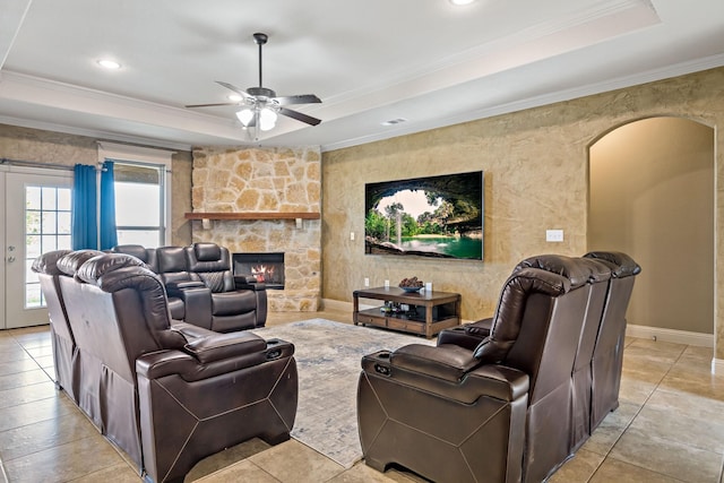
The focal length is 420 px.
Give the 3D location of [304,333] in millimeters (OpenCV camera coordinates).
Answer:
(-697, 1119, 5152)

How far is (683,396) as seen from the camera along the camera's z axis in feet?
10.4

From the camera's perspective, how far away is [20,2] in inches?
110

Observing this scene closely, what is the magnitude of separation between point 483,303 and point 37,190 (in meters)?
6.06

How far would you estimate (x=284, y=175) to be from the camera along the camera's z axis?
7.06m

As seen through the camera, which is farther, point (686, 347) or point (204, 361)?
point (686, 347)

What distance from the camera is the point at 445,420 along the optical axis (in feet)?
6.02

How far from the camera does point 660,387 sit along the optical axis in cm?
336

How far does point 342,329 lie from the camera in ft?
17.6

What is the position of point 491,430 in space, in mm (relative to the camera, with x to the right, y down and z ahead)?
(518, 756, 1688)

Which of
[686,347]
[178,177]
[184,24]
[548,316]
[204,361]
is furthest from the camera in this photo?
[178,177]

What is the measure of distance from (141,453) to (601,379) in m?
2.57

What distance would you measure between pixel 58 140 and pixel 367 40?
15.3 feet

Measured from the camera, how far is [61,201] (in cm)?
589

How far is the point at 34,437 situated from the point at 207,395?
1.31m

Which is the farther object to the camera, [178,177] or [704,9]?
[178,177]

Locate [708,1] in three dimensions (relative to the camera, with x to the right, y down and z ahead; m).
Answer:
(2.29, -1.58, 2.78)

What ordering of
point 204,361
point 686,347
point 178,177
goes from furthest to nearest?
1. point 178,177
2. point 686,347
3. point 204,361

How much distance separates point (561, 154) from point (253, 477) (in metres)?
4.24

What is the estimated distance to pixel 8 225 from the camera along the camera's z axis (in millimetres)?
5457

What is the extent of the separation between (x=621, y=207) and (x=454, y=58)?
2.92m

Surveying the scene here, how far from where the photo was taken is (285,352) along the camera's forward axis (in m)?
2.40

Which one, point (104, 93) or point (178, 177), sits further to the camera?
point (178, 177)
